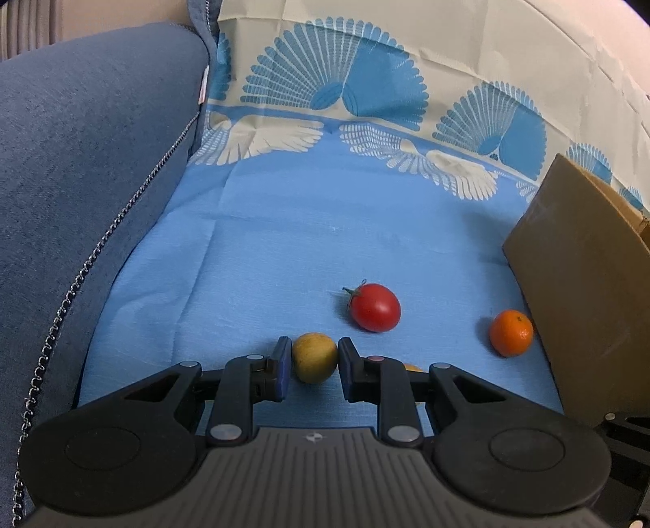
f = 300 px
(1) Locate a small orange and estimate the distance from the camera (m). Don't guess: give missing if it isn't shown.
Solution: (510, 332), 0.20 meters
(2) Where in the image can you see the red tomato? Don't guess: give missing if it isn't shown.
Solution: (374, 306)
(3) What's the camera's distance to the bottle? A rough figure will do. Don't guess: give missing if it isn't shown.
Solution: missing
(4) Do you have the yellow-green round fruit in sight? Yes or no?
Solution: yes
